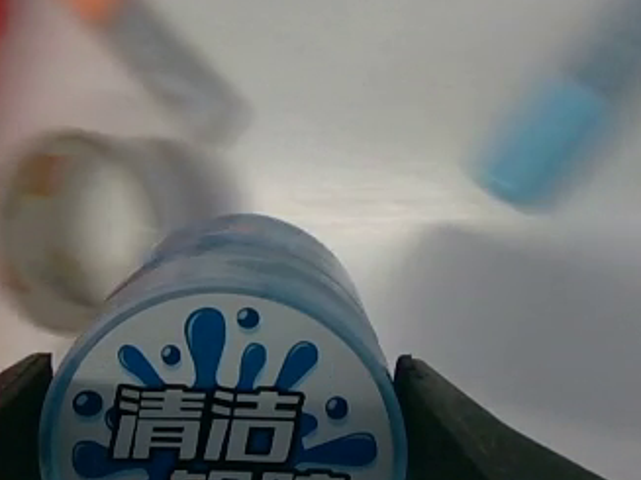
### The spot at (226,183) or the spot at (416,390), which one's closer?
spot at (416,390)

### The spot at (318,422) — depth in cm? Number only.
11.5

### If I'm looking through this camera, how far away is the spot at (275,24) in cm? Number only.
32.4

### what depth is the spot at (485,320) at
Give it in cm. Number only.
29.3

